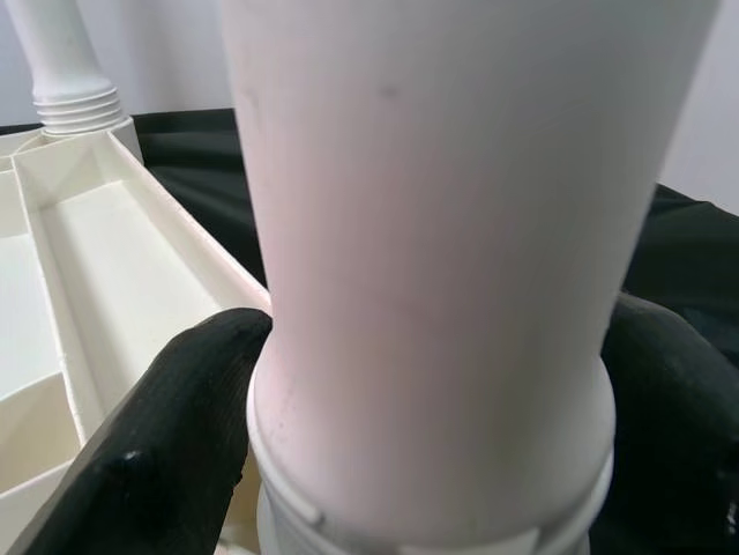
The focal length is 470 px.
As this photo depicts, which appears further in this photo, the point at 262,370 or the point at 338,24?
the point at 262,370

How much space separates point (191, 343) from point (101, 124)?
36.9 centimetres

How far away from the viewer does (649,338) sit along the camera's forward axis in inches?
2.56

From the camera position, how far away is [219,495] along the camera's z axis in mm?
66

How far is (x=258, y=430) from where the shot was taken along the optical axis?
65 mm

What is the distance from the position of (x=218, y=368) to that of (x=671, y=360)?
0.063 m

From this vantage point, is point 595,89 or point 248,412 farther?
point 248,412

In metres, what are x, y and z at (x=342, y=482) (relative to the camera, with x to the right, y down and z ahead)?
(-0.003, 0.026, 0.057)

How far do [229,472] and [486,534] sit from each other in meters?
0.037

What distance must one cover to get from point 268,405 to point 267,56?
1.70 inches

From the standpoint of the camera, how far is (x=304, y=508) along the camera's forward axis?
6.0 centimetres

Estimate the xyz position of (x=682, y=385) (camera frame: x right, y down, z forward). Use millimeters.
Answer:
(40, 14, 59)

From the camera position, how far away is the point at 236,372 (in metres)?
0.071

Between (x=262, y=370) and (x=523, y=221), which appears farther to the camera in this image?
(x=262, y=370)

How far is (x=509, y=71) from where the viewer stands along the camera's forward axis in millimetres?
40

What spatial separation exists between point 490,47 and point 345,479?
0.162 feet

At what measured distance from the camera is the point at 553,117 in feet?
0.138

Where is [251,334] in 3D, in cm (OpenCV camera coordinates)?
(-2.0, 1.0, 7.8)

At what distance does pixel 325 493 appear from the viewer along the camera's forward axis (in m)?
0.059

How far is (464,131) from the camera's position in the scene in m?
0.042
